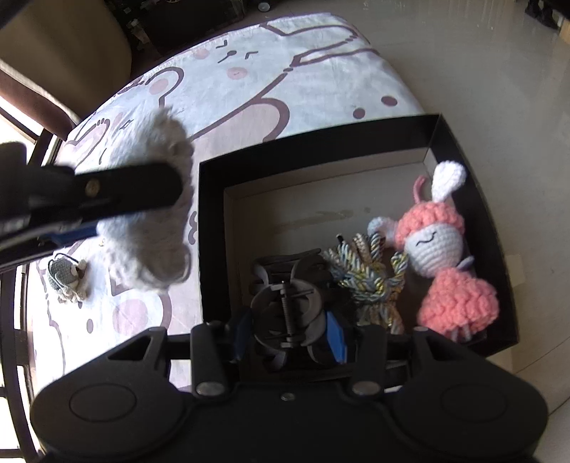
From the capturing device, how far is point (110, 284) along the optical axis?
0.273 m

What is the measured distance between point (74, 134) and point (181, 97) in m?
0.376

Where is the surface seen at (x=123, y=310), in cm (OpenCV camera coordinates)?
(-19.2, 7.2, 25.7)

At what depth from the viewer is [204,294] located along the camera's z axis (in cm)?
16.5

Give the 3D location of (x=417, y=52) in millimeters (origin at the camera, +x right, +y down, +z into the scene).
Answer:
(339, -519, 503)

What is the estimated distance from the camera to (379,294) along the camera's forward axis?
160mm

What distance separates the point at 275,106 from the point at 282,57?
0.392 feet

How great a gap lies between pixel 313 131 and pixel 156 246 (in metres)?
0.142

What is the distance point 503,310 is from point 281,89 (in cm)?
33.4

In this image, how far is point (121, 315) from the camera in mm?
256

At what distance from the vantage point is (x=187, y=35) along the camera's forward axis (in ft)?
2.393

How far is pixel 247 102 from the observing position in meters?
0.305

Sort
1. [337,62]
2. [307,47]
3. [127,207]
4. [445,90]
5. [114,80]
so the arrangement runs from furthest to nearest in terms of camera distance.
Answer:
[114,80] > [445,90] > [307,47] > [337,62] > [127,207]

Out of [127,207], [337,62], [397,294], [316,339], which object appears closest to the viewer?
[127,207]

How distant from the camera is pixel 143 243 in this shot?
8.9 cm

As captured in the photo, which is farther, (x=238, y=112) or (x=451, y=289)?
(x=238, y=112)

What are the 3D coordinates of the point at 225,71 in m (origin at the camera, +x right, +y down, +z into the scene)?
(-0.104, -0.280, 0.347)

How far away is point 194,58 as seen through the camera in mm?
384

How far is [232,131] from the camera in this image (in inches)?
11.49

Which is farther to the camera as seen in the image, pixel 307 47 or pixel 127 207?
pixel 307 47

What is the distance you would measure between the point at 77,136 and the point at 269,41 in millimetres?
489

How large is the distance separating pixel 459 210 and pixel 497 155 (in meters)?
0.383

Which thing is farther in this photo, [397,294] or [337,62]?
[337,62]
